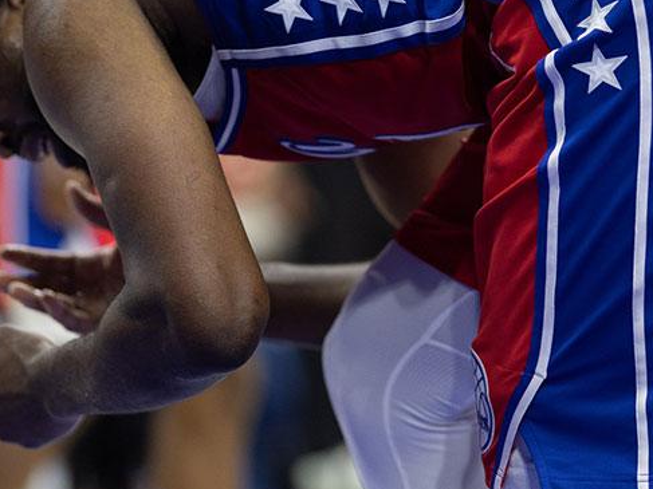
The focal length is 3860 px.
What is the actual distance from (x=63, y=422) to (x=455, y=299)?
1.66ft

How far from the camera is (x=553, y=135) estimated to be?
12.2 feet

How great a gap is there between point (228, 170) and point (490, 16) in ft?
15.0

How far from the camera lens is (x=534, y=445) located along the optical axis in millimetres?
3736

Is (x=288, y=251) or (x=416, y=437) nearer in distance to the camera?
(x=416, y=437)

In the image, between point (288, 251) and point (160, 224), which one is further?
point (288, 251)

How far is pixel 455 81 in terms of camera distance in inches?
160

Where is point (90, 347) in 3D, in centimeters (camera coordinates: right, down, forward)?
(-24, 11, 396)

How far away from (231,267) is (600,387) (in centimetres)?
38

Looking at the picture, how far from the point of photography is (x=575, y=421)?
3.67m

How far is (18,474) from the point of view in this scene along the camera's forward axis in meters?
6.84

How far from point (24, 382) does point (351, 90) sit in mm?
513

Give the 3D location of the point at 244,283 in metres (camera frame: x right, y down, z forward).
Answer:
(-0.08, 0.04, 3.75)

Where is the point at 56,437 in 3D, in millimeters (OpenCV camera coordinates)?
(-310, 222, 4458)

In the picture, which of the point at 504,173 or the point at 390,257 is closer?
the point at 504,173

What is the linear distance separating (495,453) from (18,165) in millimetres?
3559

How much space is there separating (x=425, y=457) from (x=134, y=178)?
0.98 meters

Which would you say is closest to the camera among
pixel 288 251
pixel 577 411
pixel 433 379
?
pixel 577 411

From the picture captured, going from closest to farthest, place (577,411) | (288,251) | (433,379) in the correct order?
1. (577,411)
2. (433,379)
3. (288,251)

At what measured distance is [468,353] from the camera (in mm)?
4500

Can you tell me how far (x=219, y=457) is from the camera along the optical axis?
7.13 metres

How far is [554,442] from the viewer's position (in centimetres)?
370

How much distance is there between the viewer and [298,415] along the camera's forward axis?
13.0 metres
